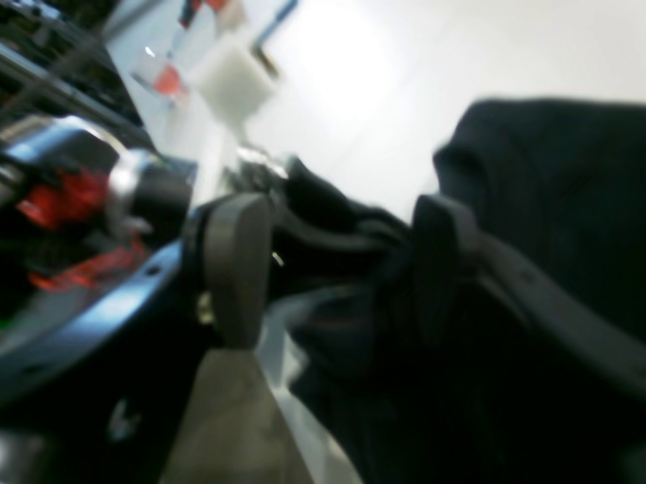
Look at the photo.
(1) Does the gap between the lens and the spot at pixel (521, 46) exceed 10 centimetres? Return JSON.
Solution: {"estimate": true}
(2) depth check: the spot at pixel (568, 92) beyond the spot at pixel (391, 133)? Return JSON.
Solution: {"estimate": false}
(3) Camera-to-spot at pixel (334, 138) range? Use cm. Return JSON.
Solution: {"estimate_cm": 29.2}
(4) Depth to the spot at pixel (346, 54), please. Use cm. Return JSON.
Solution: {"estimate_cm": 31.0}
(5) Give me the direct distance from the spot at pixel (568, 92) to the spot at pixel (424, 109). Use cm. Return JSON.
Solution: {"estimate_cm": 8.4}
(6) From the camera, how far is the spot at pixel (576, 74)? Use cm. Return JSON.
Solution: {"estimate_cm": 18.8}
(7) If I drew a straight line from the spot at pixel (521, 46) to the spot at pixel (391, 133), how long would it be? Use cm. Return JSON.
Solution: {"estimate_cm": 9.2}
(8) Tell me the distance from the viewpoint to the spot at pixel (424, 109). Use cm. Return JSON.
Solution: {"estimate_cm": 24.5}
